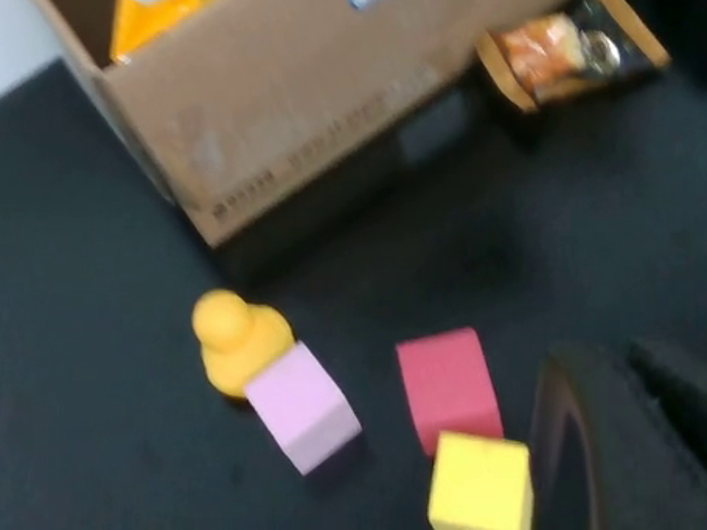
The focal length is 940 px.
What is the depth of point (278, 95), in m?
0.467
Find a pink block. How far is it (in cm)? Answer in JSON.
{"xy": [302, 407], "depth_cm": 41.6}
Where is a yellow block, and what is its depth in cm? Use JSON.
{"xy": [480, 485], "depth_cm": 39.6}
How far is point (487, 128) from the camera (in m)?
0.516
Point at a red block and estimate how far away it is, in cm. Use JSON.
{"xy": [449, 387], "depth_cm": 40.7}
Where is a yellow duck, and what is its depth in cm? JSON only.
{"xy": [240, 341], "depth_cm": 45.2}
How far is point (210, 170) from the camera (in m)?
0.474
